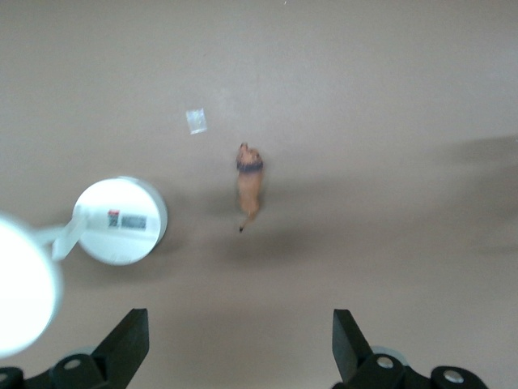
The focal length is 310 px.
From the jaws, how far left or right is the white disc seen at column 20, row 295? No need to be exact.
Left 173 millimeters.
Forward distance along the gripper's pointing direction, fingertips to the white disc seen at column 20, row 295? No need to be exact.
71 millimeters.
